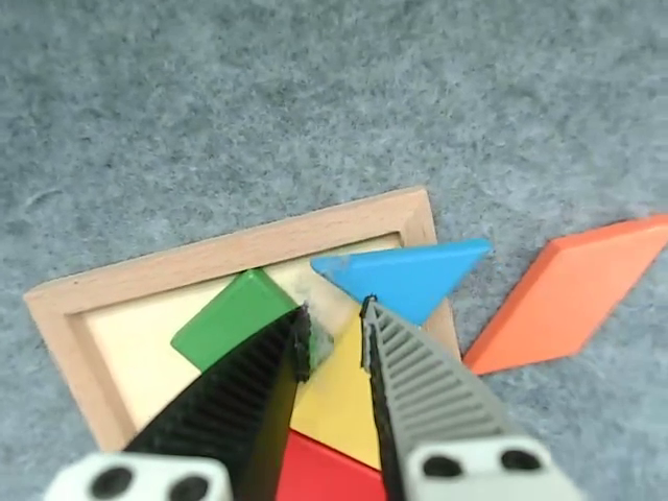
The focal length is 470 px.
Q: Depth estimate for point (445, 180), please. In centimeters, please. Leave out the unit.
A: 13.7
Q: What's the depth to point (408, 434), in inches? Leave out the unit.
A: 3.1
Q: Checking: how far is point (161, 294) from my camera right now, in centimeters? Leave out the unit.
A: 14.4
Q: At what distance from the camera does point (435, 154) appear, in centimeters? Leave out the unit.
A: 13.5
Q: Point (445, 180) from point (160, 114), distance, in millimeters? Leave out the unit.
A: 82
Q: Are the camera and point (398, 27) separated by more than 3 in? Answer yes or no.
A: yes
